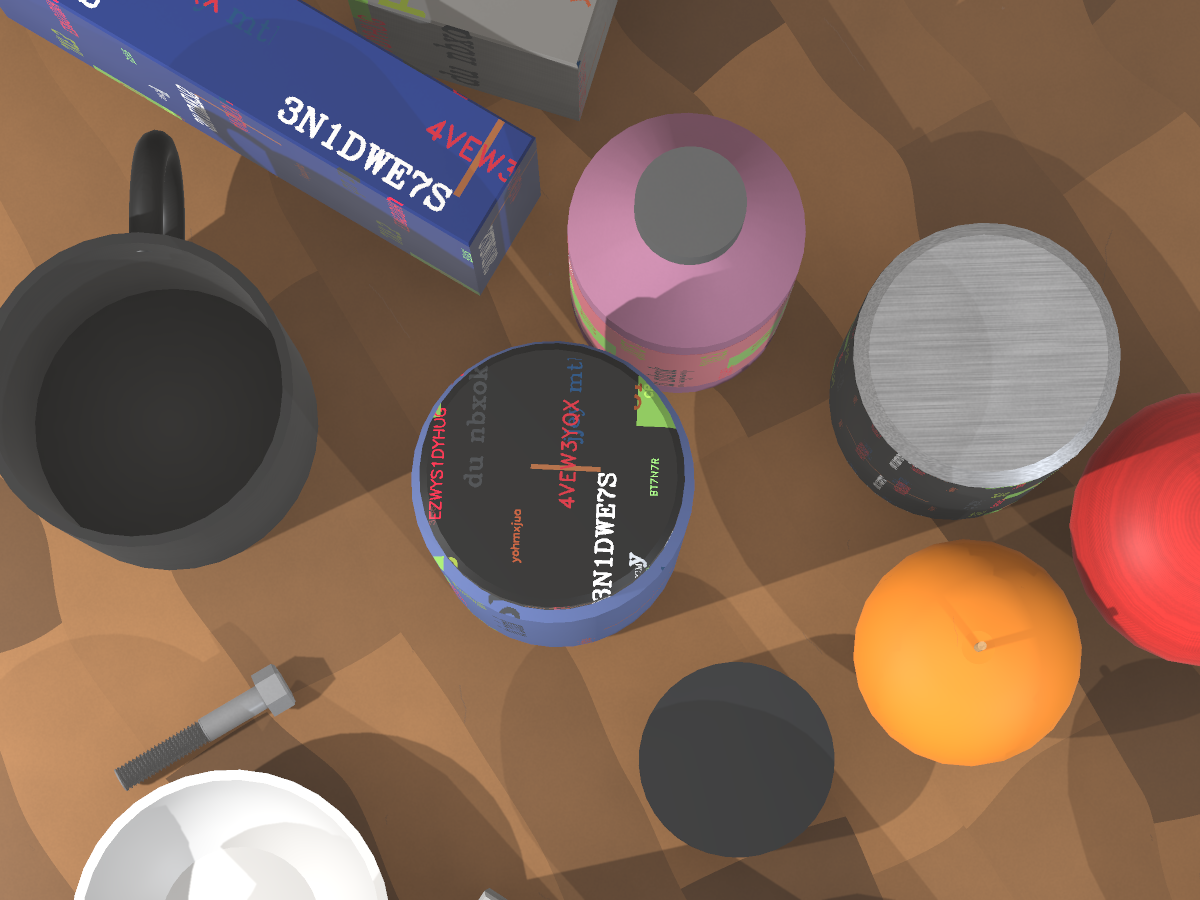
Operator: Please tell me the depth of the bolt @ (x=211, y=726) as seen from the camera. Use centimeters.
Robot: Approximately 106.0 cm
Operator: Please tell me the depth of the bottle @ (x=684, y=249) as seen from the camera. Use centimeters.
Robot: Approximately 93.7 cm
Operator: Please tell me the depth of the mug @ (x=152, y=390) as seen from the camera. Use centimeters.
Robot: Approximately 107.6 cm
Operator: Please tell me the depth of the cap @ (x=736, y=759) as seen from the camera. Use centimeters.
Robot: Approximately 104.7 cm
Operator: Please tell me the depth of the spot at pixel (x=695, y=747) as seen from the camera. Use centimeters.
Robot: Approximately 104.7 cm
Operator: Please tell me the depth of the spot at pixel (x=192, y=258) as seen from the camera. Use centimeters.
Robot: Approximately 100.6 cm
